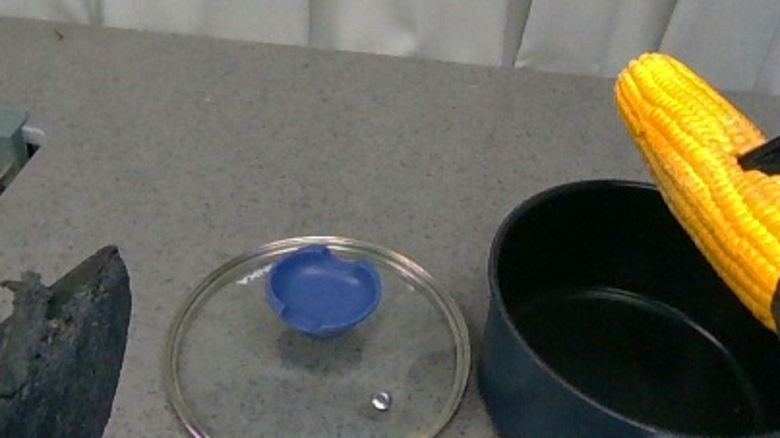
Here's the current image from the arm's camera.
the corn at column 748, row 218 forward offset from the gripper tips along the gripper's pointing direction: 13.3 centimetres
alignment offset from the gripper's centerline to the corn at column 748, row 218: right by 11.7 centimetres, down by 8.8 centimetres
